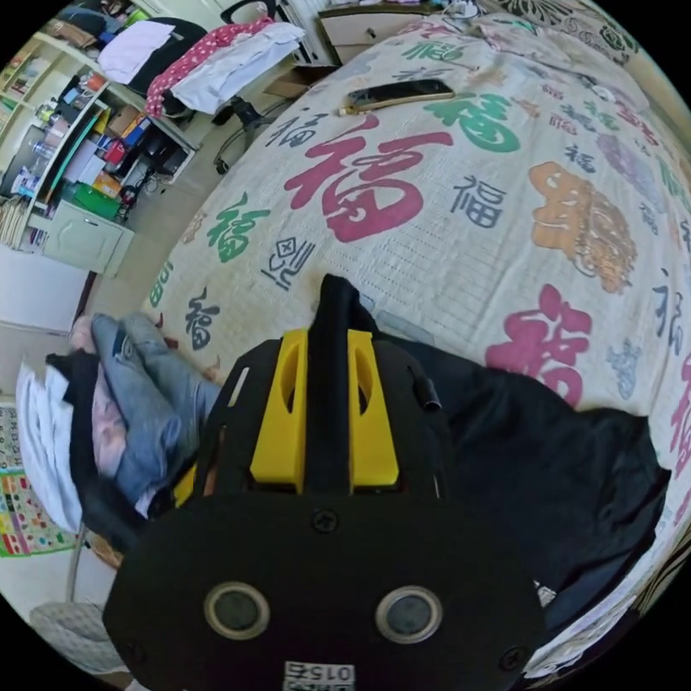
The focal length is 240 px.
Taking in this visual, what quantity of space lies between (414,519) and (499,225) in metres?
0.32

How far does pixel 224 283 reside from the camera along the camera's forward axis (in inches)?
12.99

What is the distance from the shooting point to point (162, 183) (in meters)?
1.34

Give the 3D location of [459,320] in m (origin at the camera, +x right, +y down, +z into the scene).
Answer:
(0.123, -0.026, 0.239)

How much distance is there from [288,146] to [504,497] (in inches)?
24.10

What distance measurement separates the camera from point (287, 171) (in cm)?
32.8

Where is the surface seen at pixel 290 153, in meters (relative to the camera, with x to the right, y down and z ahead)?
(-0.093, -0.345, 0.334)

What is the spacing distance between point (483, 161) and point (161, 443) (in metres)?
0.57

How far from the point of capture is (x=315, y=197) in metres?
0.30

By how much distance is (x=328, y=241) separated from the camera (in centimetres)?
28.9

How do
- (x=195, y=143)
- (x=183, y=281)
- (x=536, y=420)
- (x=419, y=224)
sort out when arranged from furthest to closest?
1. (x=195, y=143)
2. (x=183, y=281)
3. (x=419, y=224)
4. (x=536, y=420)

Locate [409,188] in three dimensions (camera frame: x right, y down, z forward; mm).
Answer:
(88, -205, 266)

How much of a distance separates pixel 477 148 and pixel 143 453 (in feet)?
1.99

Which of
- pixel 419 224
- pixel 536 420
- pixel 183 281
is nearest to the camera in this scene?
pixel 536 420

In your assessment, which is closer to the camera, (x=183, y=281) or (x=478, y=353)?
(x=478, y=353)

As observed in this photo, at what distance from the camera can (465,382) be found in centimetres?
22.4

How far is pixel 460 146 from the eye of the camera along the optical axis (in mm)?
250

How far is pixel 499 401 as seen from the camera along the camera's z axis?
0.687ft

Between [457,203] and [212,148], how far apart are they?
190.3 cm

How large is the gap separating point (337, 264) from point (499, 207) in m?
0.23

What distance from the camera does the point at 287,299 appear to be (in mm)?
295

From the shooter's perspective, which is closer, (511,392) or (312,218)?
(511,392)

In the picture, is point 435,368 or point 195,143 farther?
point 195,143
